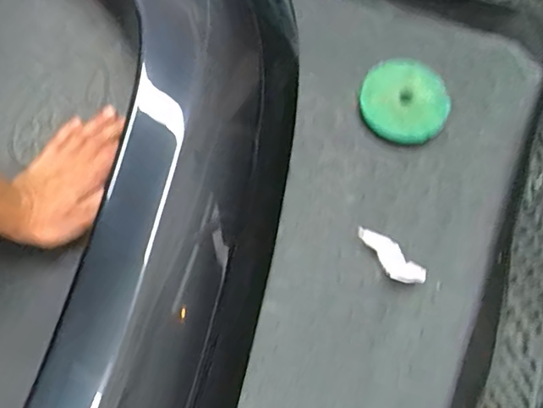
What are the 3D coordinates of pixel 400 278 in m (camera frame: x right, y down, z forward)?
(0.125, 0.071, 0.486)

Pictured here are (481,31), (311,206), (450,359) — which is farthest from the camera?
(481,31)

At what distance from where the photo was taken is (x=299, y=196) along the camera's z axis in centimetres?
54.2

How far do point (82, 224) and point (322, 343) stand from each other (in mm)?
253

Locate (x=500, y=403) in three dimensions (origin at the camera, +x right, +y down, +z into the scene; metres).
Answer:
(0.213, 0.186, 0.469)

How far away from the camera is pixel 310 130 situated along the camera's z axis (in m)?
0.570

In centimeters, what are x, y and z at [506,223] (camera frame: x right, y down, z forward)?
(23.6, 1.9, 50.6)

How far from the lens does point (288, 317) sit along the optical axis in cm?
49.2

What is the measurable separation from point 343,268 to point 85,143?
0.290 m

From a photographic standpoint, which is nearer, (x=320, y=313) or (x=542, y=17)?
(x=320, y=313)

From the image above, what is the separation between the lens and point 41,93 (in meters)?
0.570

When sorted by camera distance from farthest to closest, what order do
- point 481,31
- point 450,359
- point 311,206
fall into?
point 481,31
point 311,206
point 450,359

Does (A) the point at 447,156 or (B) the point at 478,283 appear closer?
(B) the point at 478,283

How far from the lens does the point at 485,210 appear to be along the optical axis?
1.721 ft

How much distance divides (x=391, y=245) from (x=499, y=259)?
0.339 ft

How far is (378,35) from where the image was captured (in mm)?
649

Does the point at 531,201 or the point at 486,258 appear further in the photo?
the point at 531,201

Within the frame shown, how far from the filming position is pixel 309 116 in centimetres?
59.2

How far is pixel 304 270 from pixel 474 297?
0.549ft

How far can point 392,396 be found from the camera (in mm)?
462

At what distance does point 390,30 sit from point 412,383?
0.421 metres

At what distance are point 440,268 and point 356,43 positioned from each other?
33.8 centimetres

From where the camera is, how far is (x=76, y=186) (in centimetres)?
48.1
